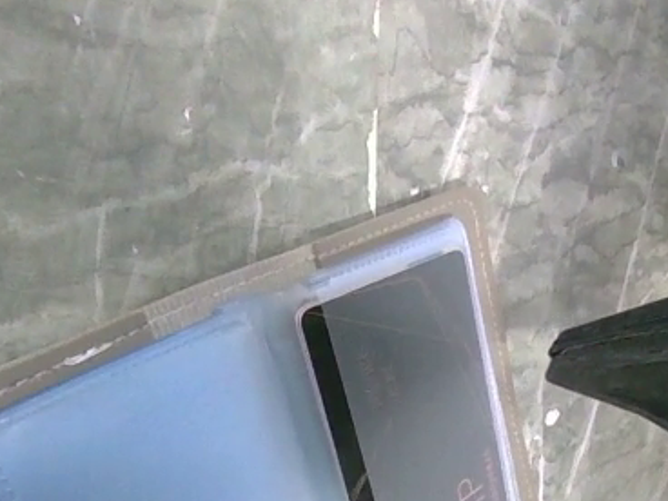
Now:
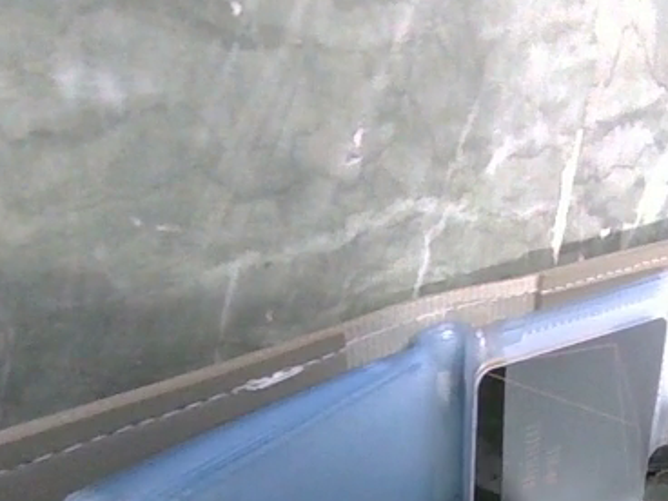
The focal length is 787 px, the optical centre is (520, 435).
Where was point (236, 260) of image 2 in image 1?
[102, 204]
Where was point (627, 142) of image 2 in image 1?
[419, 118]
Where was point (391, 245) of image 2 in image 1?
[228, 197]
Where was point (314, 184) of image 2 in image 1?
[157, 148]
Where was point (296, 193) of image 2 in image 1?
[144, 154]
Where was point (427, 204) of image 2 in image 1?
[253, 165]
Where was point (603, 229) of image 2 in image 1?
[412, 188]
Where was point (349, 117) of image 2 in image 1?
[177, 98]
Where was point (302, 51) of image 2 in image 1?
[132, 50]
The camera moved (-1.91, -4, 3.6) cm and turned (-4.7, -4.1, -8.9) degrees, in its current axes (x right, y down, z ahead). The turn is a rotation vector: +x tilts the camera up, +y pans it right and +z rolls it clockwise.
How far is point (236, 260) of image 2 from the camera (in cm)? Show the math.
Same point in image 1: (102, 204)
Lens distortion: small
Corrected for the turn = (102, 204) rotated by (4.7, 4.1, 8.9) degrees = (205, 83)
Shift in y = 83 - 260 = -177 px
Pixels from centre = 83 - 435 = -352 px
Depth = (focal length · move down - pixels from centre · move ahead) / shift = (787 · (-4) - (-352) · 3.6) / (-177) = (-3148 - (-1267.2)) / (-177) = -1880.8 / (-177) = 10.6 cm
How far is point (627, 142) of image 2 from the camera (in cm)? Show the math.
Same point in image 1: (419, 118)
Lens distortion: small
Corrected for the turn = (419, 118) rotated by (4.7, 4.1, 8.9) degrees = (530, 34)
Shift in y = 34 - 142 = -108 px
Pixels from centre = 34 - 435 = -401 px
Depth = (focal length · move down - pixels from centre · move ahead) / shift = (787 · (-4) - (-401) · 3.6) / (-108) = (-3148 - (-1443.6)) / (-108) = -1704.4 / (-108) = 15.8 cm
